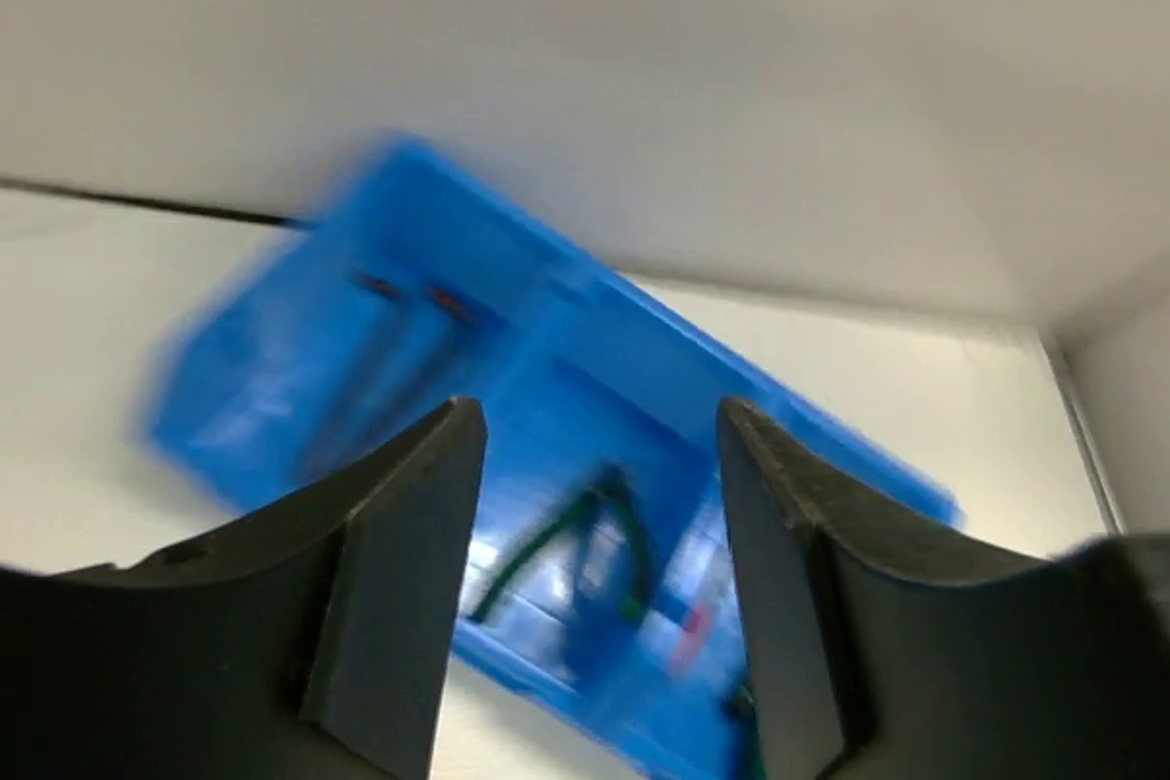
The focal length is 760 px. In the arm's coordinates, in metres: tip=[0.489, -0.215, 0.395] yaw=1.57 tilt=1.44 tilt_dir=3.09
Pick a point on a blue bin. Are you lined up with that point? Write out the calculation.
Blue bin: at (587, 374)
Where the gripper would land if lowered vertically: (401, 657)
Error right in the picture ≈ 0.110 m
Error up in the picture ≈ 0.204 m
Picture right, in the arm's axes = (cos(yaw), sin(yaw)) = (cos(1.57), sin(1.57)) = (0.001, 1.000)
Picture up, in the arm's axes = (-sin(yaw), cos(yaw)) = (-1.000, 0.001)
Move = error right × picture right + error up × picture up = 0.110 × (0.001, 1.000) + 0.204 × (-1.000, 0.001) = (-0.204, 0.110) m
Target = tip + move = (0.489, -0.215) + (-0.204, 0.110) = (0.285, -0.105) m
Distance to move = √((-0.204)² + 0.110²) = 0.232 m
Lined up (within 0.02 m)? 0.232 ≥ 0.02, so no
